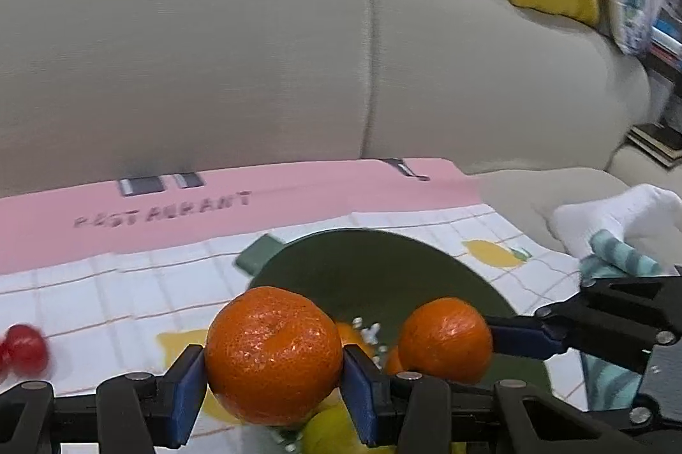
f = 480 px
Which way the striped teal cloth @ (607, 264) moves to reach the green bowl @ (369, 273), left or right in the image: left.
Which way the white sock @ (645, 207) moves to reach the green bowl @ (369, 273), left or right in the image: left.
For the mandarin @ (274, 351) to get to the striped teal cloth @ (607, 264), it must be dragged across the image to the right.
toward the mandarin @ (274, 351), the camera-relative depth direction for the green bowl @ (369, 273): closer
toward the mandarin @ (274, 351), the camera-relative depth direction for the striped teal cloth @ (607, 264): closer
the on-screen vertical direction for getting the white sock @ (645, 207) to the mandarin @ (274, 351) is down
